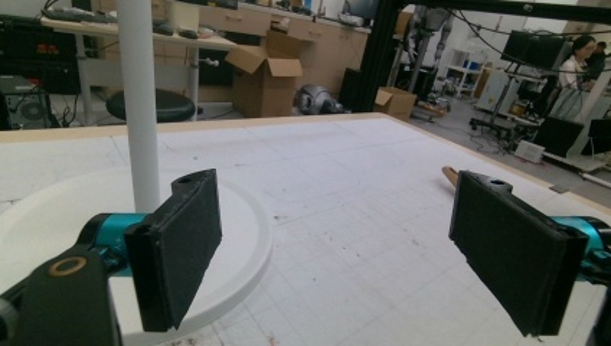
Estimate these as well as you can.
Q: Looking at this photo, what's the depth of the stand seen at <140, 101> (feet)?
A: 0.7 ft
Q: Looking at this photo, what's the depth of the spot at <381, 130> (feet)?
A: 2.2 ft
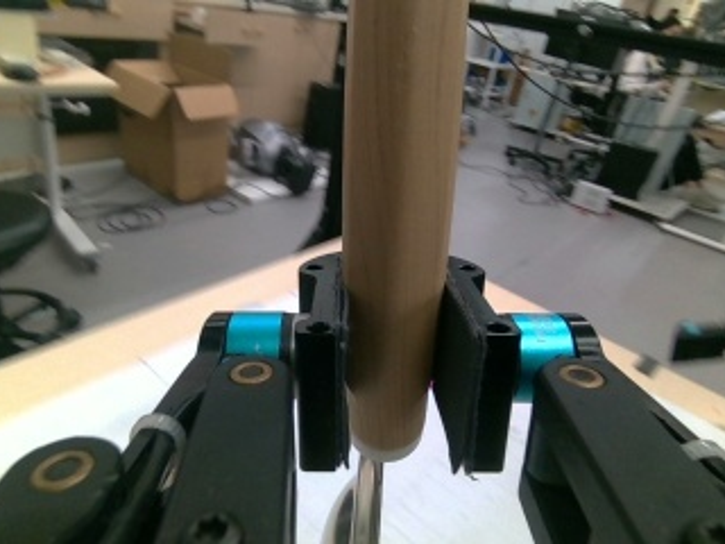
Q: Looking at this photo, what's the depth of the spot at <12, 216> (feet)?
A: 3.4 ft
Q: Looking at this photo, what's the depth of the spot at <513, 289> (feet)?
A: 6.8 ft
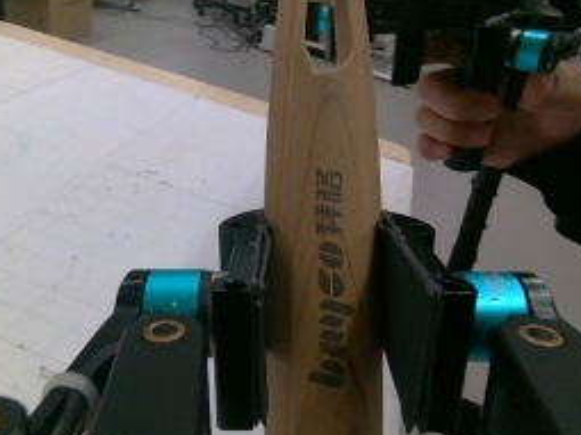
Q: Looking at this photo, what's the depth of the spot at <283, 363> (feet)?
A: 0.3 ft
Q: Looking at this photo, what's the depth of the spot at <281, 367> (feet)?
A: 0.3 ft
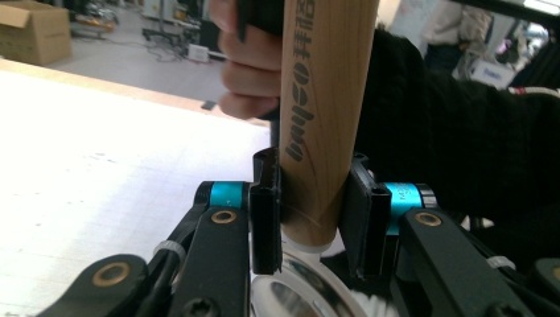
Q: Looking at this photo, what's the depth of the spot at <388, 79> (feet)?
A: 0.8 ft
Q: Looking at this photo, what's the depth of the spot at <416, 237> (feet)?
A: 0.2 ft
